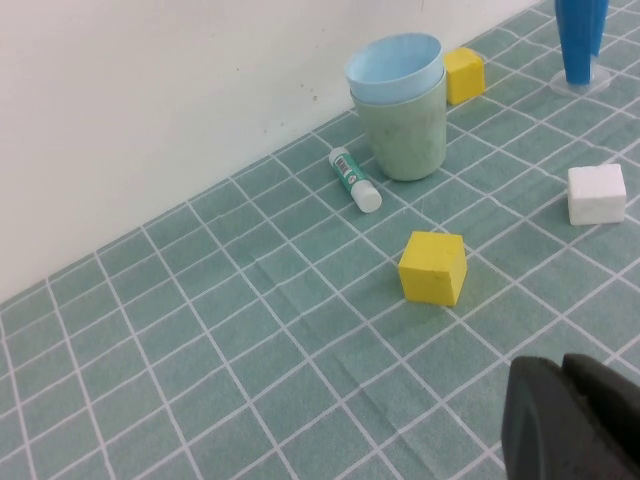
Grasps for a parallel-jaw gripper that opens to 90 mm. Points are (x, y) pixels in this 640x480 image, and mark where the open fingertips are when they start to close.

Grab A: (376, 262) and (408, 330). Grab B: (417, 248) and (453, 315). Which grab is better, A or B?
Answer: B

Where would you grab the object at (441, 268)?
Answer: [[397, 273], [477, 284]]

